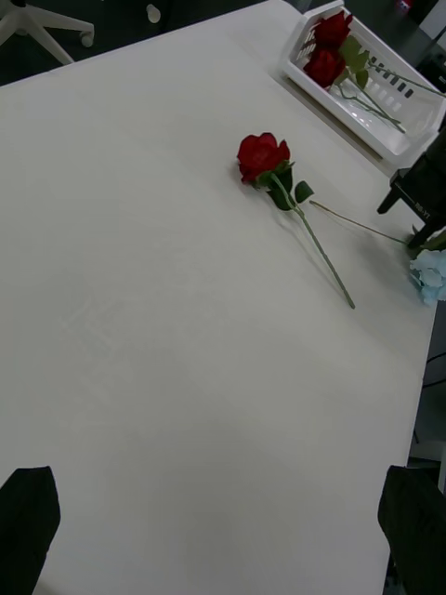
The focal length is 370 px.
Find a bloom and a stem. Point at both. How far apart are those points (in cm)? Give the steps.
Bloom: pixel (253, 155), depth ≈ 56.2 cm
Stem: pixel (287, 197), depth ≈ 57.3 cm
Difference in the image plane ≈ 8.3 cm
Depth difference = 57.3 − 56.2 = 1.1 cm
Total distance = √(difference in the image plane² + depth difference²) = √(8.3² + 1.1²) = 8.4 cm
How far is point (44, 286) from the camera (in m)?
0.379
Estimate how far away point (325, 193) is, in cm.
67.6
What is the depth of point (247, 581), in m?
0.333
